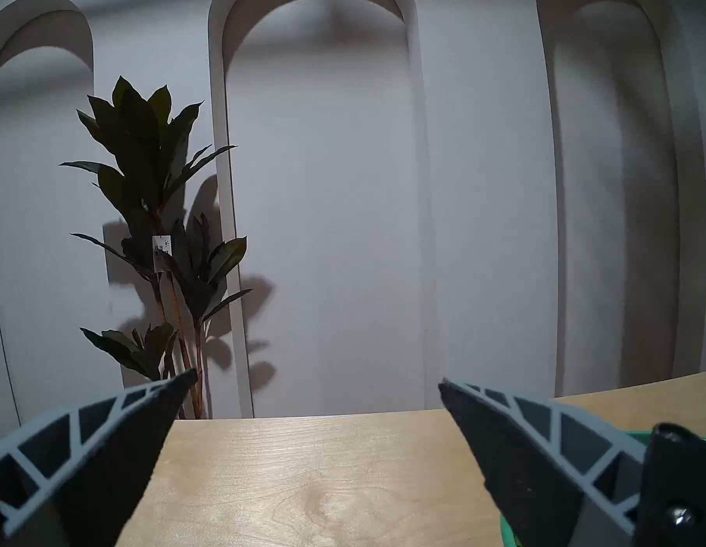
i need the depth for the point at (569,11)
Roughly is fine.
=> 1.6 m.
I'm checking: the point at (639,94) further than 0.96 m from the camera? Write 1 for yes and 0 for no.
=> 1
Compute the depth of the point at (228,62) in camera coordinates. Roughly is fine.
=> 1.5 m.
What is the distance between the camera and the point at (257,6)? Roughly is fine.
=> 1.5 m.
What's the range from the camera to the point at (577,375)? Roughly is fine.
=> 1.7 m.
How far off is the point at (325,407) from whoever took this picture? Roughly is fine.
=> 1.7 m.
